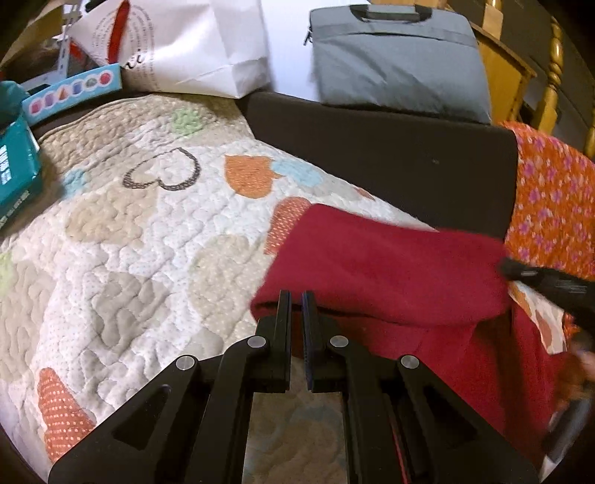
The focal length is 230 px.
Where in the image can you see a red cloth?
(376,268)

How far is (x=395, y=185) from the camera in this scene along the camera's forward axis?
38.4 cm

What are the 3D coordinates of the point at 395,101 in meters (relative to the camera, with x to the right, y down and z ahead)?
(0.182, -0.259, 0.330)

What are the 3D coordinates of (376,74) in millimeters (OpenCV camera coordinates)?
(147, -306, 313)

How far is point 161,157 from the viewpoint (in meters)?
0.28

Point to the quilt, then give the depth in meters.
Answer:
[129, 231], 0.183 meters

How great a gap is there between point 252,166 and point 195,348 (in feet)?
0.84

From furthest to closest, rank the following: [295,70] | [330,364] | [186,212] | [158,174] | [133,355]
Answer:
[295,70]
[158,174]
[186,212]
[133,355]
[330,364]

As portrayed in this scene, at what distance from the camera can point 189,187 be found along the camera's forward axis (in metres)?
0.25

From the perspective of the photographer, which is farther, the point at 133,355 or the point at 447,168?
the point at 447,168

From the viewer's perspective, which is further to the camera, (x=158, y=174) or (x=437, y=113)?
(x=437, y=113)

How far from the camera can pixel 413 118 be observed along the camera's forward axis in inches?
12.80

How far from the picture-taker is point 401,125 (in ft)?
1.10

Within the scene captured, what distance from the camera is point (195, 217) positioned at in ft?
0.74

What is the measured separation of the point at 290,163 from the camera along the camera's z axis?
361 mm

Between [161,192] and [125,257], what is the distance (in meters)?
0.10

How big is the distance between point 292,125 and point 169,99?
25.9cm

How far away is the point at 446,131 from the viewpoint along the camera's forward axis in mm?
304

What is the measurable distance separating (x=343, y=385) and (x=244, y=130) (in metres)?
0.48
